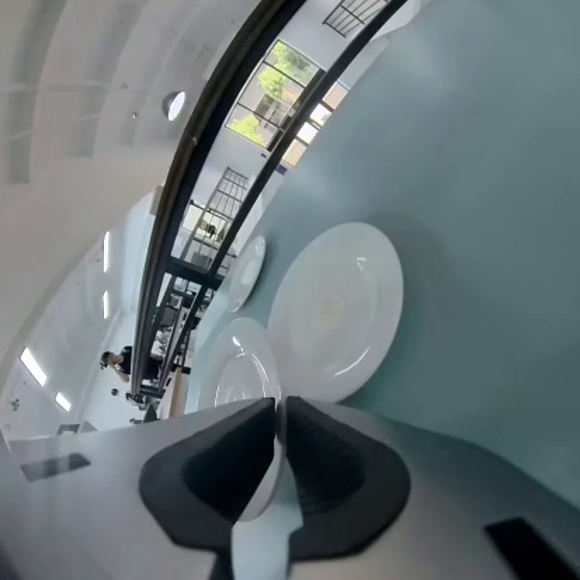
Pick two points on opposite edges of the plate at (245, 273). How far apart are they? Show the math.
True size ≈ 15.4 cm
Edge pixels: (228, 307), (262, 238)
Size in the image = √((262 - 228)² + (307 - 238)²) = 77 px
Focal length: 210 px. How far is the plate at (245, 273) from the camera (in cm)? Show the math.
Depth = focal length · true size / size in the image = 210 · 15.4 / 77 = 42.0 cm
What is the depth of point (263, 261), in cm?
36.0
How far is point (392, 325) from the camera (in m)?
0.113
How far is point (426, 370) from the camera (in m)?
0.094
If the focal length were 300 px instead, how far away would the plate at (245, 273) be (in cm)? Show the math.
Depth = focal length · true size / size in the image = 300 · 15.4 / 77 = 60.0 cm
